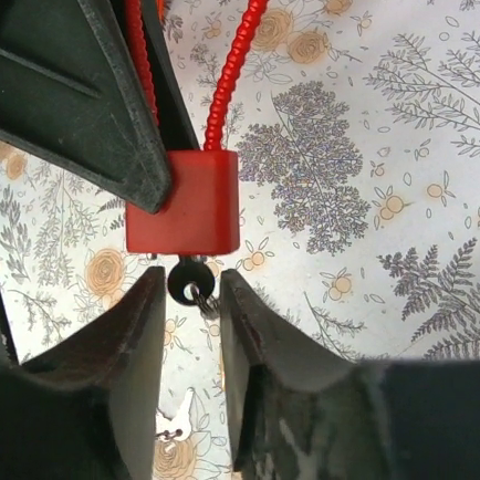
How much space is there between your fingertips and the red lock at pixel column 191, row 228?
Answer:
1.9 centimetres
